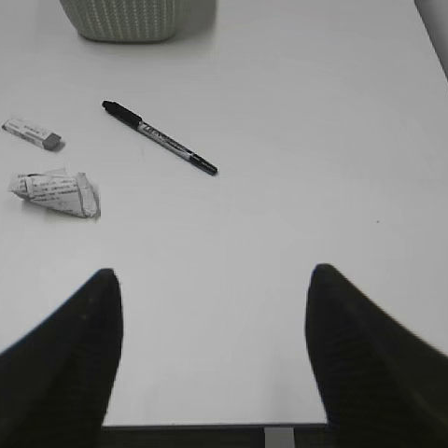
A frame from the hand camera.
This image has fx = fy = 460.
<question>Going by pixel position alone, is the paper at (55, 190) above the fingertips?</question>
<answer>Yes</answer>
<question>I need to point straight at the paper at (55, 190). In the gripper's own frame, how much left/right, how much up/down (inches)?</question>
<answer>5.0 in to the left and 2.8 in down</answer>
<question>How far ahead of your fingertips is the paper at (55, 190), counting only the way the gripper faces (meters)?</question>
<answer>About 0.250 m</answer>
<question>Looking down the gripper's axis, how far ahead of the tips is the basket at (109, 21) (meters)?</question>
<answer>About 0.423 m</answer>
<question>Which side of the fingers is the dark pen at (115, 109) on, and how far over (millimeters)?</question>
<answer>95 mm to the left</answer>
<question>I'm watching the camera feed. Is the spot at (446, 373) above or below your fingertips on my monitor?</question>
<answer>Below</answer>
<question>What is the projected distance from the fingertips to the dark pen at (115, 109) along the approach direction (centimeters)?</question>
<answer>About 35.7 cm</answer>
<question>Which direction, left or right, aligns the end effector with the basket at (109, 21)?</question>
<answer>Left</answer>
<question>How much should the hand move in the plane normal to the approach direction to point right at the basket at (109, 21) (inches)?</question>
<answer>4.1 in to the left and 2.0 in up</answer>
